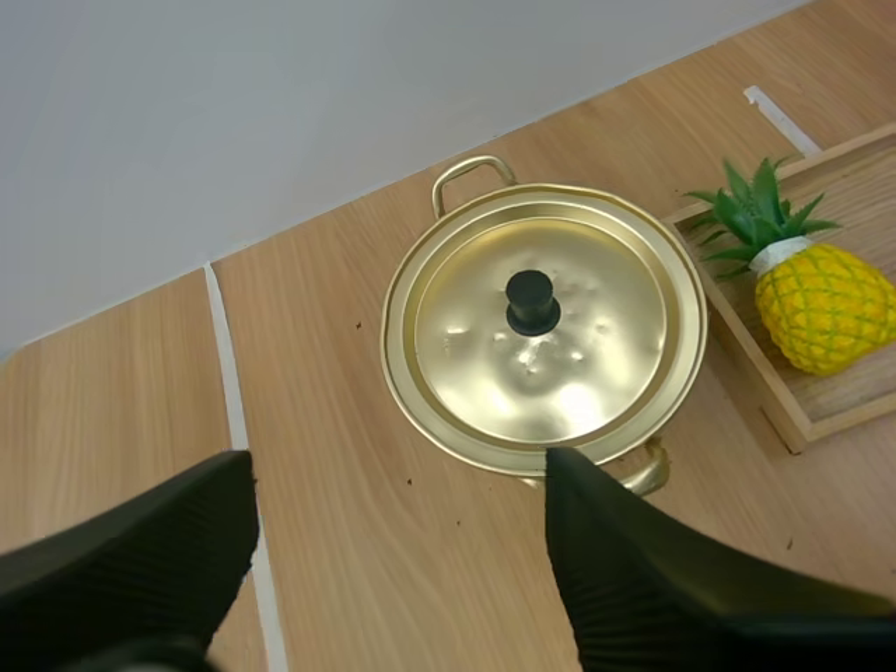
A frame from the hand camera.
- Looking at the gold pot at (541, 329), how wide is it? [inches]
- 6.6 inches
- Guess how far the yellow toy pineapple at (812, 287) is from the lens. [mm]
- 273 millimetres
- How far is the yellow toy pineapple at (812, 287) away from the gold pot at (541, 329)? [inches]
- 5.5 inches
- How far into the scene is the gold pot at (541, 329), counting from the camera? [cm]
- 27.8 centimetres
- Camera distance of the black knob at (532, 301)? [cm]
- 26.2 centimetres
